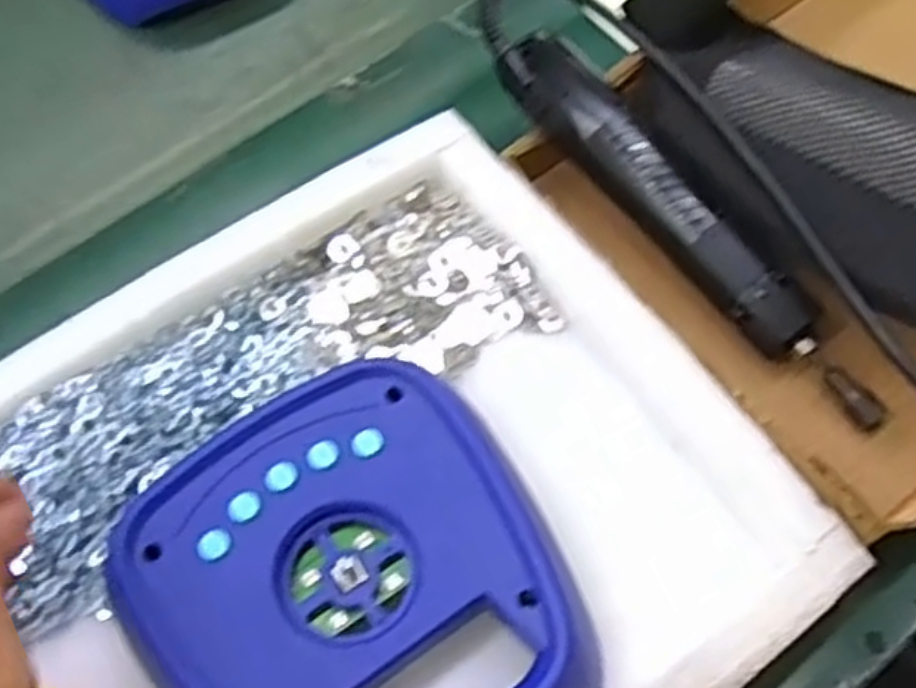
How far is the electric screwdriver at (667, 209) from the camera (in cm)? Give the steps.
Edges: (512, 44), (885, 422)
Physical span across the line of sight ~ 25.2 cm
Apparent span = sqrt((885 - 512)**2 + (422 - 44)**2) = 531 px
Focal length ~ 970 px
Distance from the camera = focal length * physical span / apparent span = 970 * 25.2 / 531 = 46.0 cm
